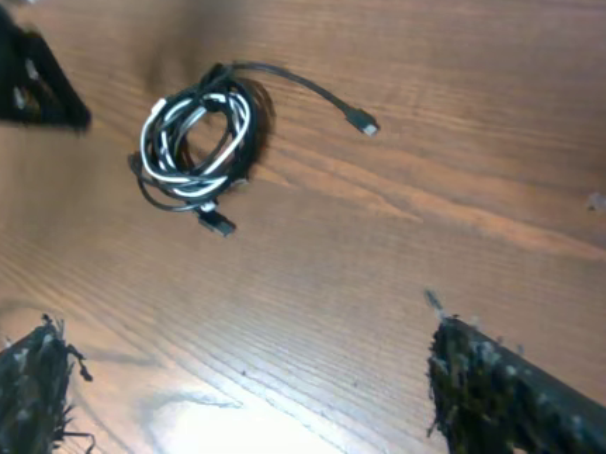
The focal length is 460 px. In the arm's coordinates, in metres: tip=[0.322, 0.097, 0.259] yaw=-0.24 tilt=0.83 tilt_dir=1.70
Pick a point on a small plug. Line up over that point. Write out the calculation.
Small plug: pixel (360, 117)
Spot straight below the gripper: (374, 358)
Offset right in the picture ≈ 0.007 m (measured in the arm's xy plane; from this camera angle, the point appears left of the landing spot)
Offset up in the picture ≈ 0.192 m
Picture right, in the arm's axes = (cos(yaw), sin(yaw)) = (cos(-0.24), sin(-0.24)) = (0.971, -0.238)
Picture up, in the arm's axes = (-sin(yaw), cos(yaw)) = (0.238, 0.971)
Move = offset right × picture right + offset up × picture up = 0.007 × (0.971, -0.238) + 0.192 × (0.238, 0.971) = (0.052, 0.185) m
Goal = tip + move = (0.322, 0.097) + (0.052, 0.185) = (0.374, 0.282) m
Distance to move = √(0.052² + 0.185²) = 0.192 m
Already lined up (within 0.02 m)? 0.192 ≥ 0.02, so no
